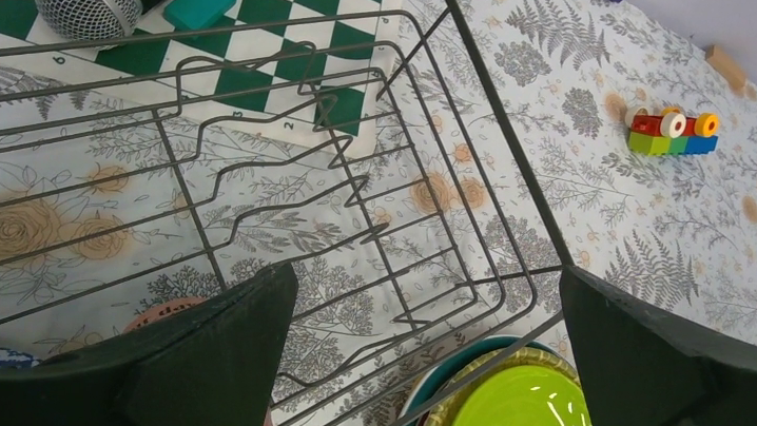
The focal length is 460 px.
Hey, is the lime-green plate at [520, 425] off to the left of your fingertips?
no
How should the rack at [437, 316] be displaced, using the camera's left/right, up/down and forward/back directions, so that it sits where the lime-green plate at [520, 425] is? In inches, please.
2 inches to the right, 3 inches down, 1 inch back
